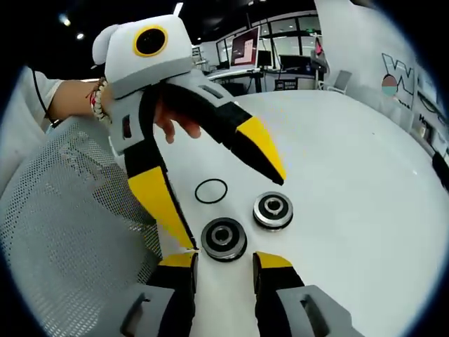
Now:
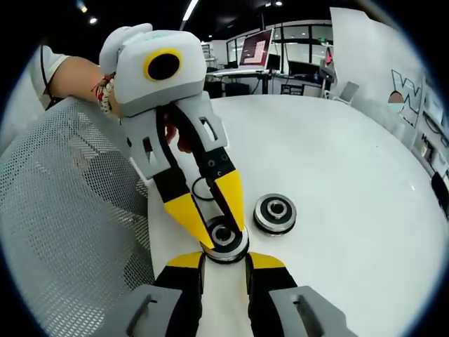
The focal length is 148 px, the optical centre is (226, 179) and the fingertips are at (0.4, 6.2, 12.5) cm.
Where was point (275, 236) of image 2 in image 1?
[274, 232]
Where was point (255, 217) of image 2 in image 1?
[254, 215]
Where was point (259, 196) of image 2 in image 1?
[256, 196]
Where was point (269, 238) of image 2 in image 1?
[269, 233]
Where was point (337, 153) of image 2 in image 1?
[332, 144]
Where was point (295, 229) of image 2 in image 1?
[292, 224]
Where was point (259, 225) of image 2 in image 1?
[259, 222]
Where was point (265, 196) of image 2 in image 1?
[262, 195]
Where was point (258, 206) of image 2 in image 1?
[256, 205]
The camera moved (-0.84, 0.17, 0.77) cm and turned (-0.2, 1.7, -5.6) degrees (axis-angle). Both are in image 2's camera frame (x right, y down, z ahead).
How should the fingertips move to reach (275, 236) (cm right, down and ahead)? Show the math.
In image 1: (274, 232)
Lens distortion: small
Without the rotation = (274, 232) rotated by (0.2, -1.7, 5.6) degrees = (264, 235)
Disparity in x = 264 − 275 = -11 px
Pixels from centre = 264 − 226 = 38 px
Depth = (focal length × move right − pixels from centre × move ahead) / disparity = (148 × (-0.84) − 38 × 0.77) / (-11) = (-124.32 − 29.26) / (-11) = -153.58 / (-11) = 14.0 cm
Right of the camera ≈ 5.1 cm
Down from the camera ≈ 6.0 cm
From the fingertips = (right, down, depth) − fingertips = (5.1, 6.0, 14.0) − (0.4, 6.2, 12.5) = (4.7, -0.2, 1.5) cm
Between the fingers? maybe
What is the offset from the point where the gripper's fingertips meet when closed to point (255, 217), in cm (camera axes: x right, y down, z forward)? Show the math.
In image 1: (254, 215)
Lens distortion: small
Without the rotation = (254, 215) rotated by (0.2, -1.7, 5.6) degrees = (246, 217)
Disparity in x = 246 − 255 = -9 px, too small to triangulate
Depth by eye ≈ 13.7 cm
Right of the camera ≈ 2.8 cm
Down from the camera ≈ 3.7 cm
From the fingertips = (right, down, depth) − fingertips = (2.8, 3.7, 13.7) − (0.4, 6.2, 12.5) = (2.4, -2.5, 1.2) cm
Between the fingers? no
